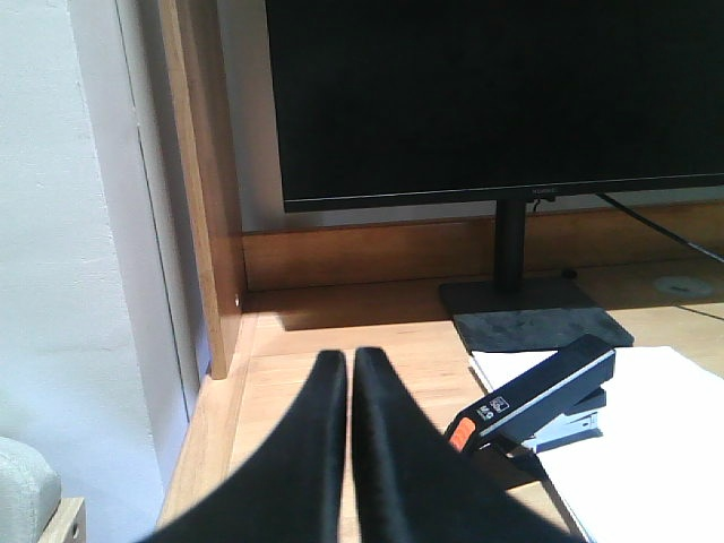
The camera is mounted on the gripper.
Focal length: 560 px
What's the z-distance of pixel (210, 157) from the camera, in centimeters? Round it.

56 cm

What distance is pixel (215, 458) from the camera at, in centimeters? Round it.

44 cm

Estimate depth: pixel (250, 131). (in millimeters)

720 mm

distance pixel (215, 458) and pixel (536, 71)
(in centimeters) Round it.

46 cm

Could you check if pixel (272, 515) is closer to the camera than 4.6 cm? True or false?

False

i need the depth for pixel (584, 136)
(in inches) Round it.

22 in

